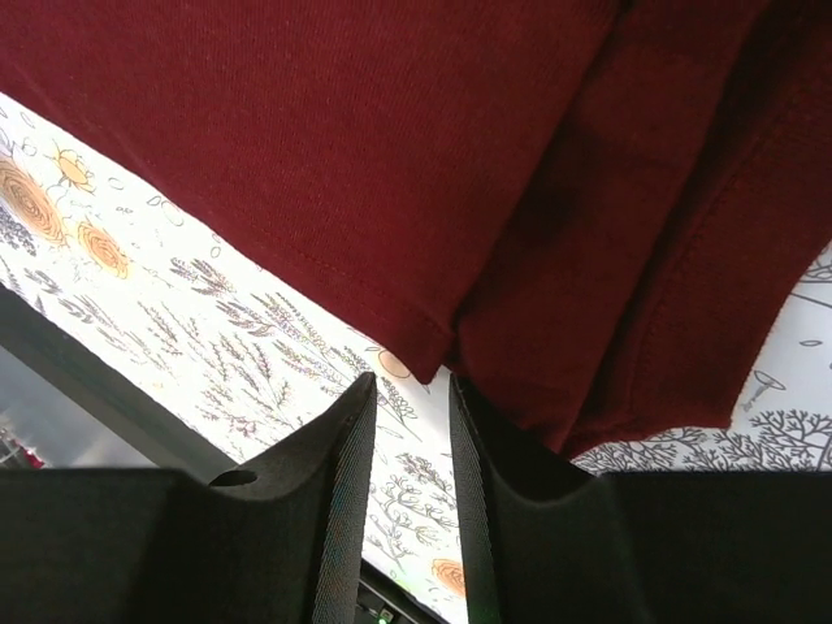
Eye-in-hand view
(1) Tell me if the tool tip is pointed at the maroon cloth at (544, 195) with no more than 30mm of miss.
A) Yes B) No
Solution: B
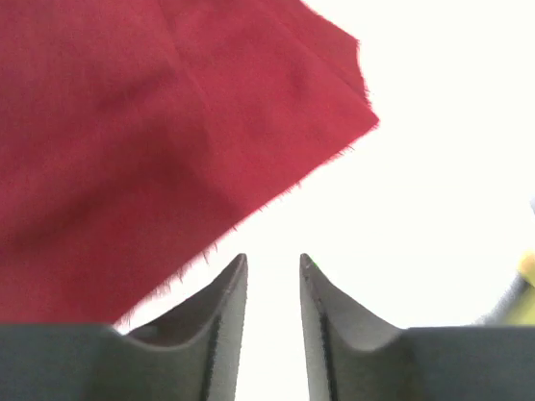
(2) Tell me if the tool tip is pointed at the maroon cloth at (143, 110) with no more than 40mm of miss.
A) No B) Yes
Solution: A
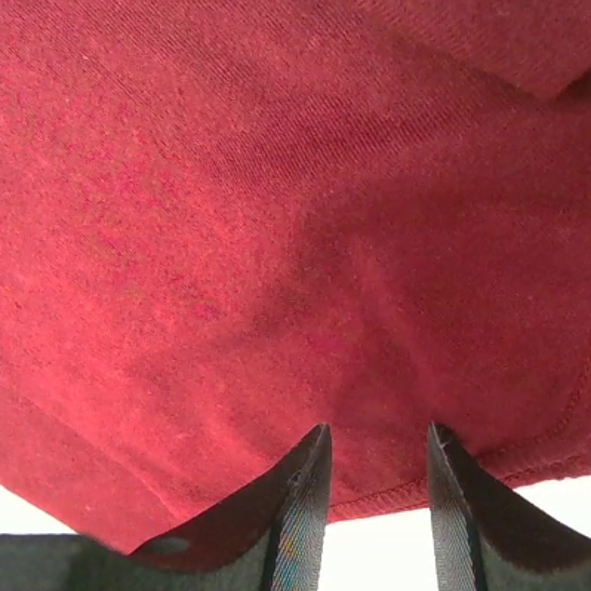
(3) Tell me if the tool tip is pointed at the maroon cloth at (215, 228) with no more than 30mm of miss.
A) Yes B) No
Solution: B
